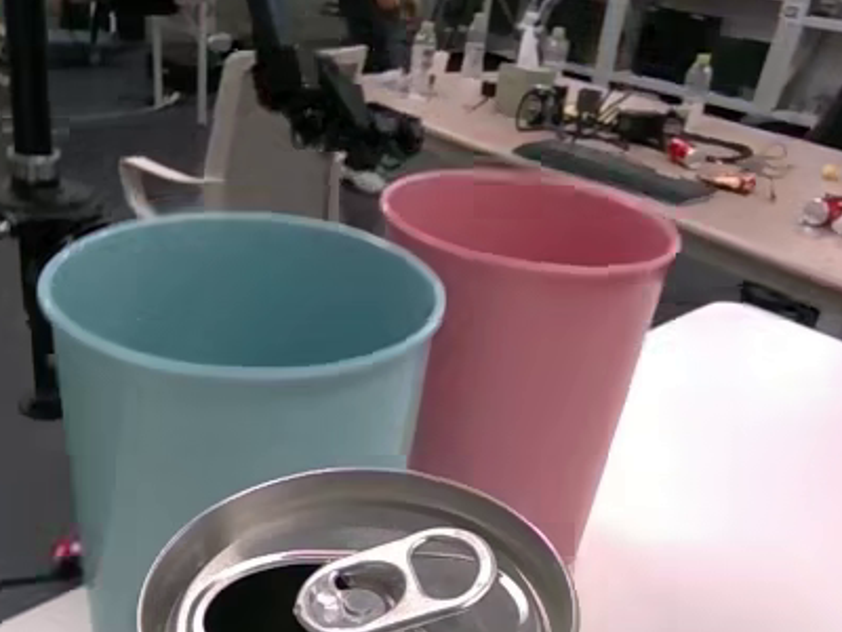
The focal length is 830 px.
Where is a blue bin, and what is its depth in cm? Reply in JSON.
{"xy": [184, 367], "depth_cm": 27.8}
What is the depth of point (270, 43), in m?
0.62
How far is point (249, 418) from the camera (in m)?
0.28
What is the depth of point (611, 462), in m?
0.66
